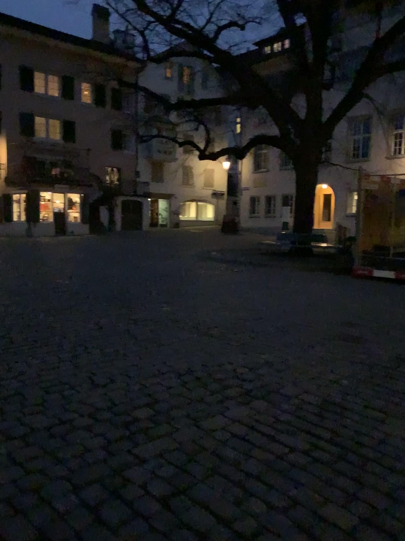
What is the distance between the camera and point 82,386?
341 cm

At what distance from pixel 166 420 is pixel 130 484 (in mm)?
693

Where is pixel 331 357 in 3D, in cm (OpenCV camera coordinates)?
(124, 89, 429)

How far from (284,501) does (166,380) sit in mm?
1633

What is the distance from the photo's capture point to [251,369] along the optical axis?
3889 millimetres

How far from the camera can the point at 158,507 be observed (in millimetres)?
2070

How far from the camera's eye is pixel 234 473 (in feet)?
7.70

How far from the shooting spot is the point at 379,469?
244 centimetres

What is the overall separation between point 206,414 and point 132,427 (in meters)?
0.51

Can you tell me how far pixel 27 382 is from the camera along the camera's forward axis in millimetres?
3453

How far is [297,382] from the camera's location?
11.9 ft

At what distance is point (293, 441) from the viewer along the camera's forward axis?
8.84ft

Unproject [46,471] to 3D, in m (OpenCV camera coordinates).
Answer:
(-0.81, 1.07, 2.33)

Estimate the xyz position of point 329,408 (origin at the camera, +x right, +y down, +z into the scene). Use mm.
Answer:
(906, 1017, 3178)

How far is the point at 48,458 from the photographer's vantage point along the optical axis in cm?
244
